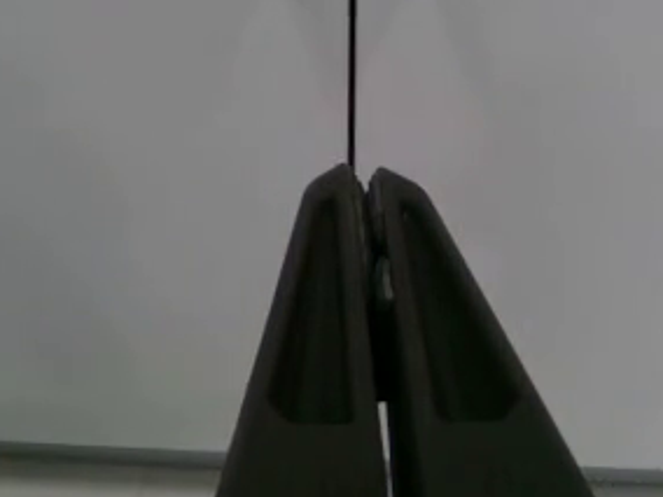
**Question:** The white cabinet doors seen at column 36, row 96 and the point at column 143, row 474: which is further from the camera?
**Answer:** the point at column 143, row 474

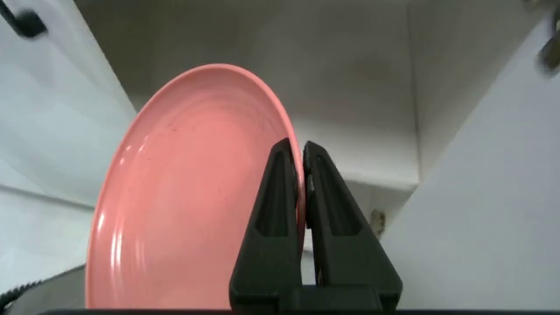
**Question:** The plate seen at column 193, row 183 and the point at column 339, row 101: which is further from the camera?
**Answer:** the point at column 339, row 101

